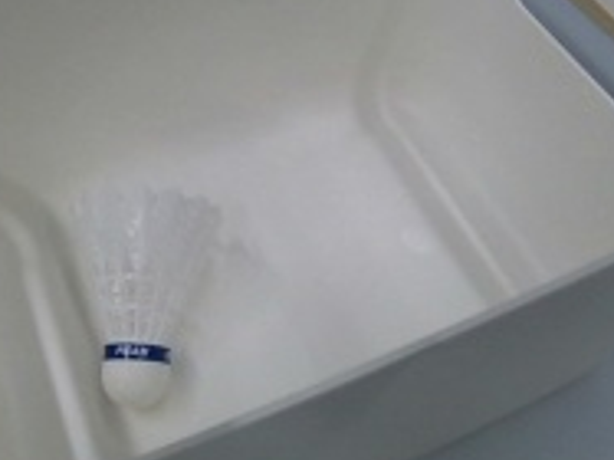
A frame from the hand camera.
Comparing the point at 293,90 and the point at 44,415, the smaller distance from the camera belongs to the point at 44,415.
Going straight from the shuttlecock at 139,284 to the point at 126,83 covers 87 mm.
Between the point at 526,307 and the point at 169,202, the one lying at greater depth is the point at 169,202.
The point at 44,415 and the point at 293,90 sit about 184 mm from each other.
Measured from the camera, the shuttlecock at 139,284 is 265 mm away.
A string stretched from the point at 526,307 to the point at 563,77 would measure 148 mm.
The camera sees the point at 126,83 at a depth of 293 mm.
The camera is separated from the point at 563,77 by 274 mm.
